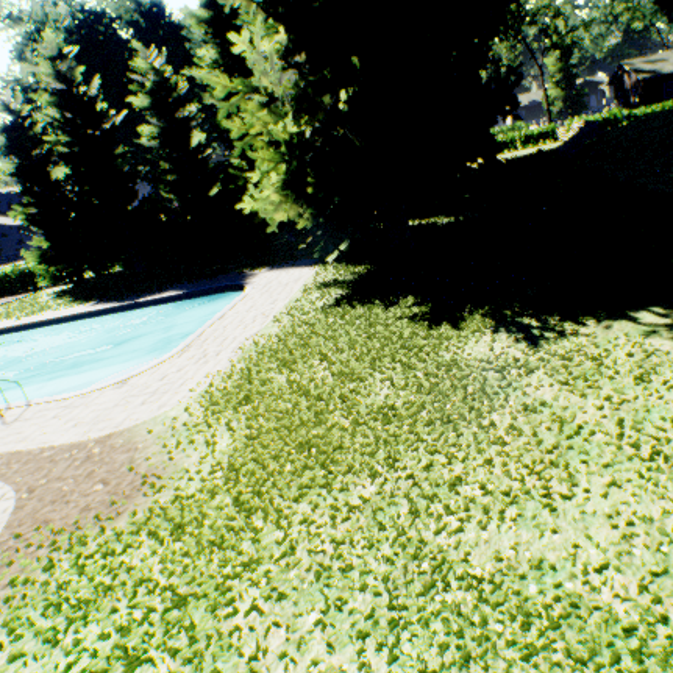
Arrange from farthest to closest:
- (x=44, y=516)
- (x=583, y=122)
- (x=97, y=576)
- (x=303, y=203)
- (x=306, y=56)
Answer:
1. (x=583, y=122)
2. (x=303, y=203)
3. (x=306, y=56)
4. (x=44, y=516)
5. (x=97, y=576)

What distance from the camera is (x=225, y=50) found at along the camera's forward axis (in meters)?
26.3

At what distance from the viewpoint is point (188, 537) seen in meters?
7.68

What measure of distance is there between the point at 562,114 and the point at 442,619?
85464mm

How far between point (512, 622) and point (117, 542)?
585cm

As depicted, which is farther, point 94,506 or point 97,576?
point 94,506

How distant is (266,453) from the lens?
9.07 metres

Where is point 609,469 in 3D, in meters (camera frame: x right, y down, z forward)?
(3.64, 1.75, 6.35)

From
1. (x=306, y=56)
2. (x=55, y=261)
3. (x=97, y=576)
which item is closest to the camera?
(x=97, y=576)

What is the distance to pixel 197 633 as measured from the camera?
6104 millimetres

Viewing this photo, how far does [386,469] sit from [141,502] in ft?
13.7

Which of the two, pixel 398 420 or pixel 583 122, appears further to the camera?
pixel 583 122

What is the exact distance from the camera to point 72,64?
2971cm

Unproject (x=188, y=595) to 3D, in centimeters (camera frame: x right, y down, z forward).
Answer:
(-174, 314, 664)

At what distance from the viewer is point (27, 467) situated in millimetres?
11404

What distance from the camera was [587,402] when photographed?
7779mm

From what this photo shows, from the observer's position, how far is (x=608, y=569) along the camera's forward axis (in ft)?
16.8

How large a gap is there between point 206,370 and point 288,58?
32.5 feet

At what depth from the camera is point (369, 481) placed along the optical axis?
763 centimetres

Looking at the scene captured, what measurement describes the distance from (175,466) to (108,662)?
12.5 feet

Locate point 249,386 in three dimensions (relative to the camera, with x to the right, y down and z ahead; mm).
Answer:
(-1942, 1121, 12132)

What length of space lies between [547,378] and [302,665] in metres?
5.94

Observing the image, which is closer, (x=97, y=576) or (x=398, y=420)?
(x=97, y=576)
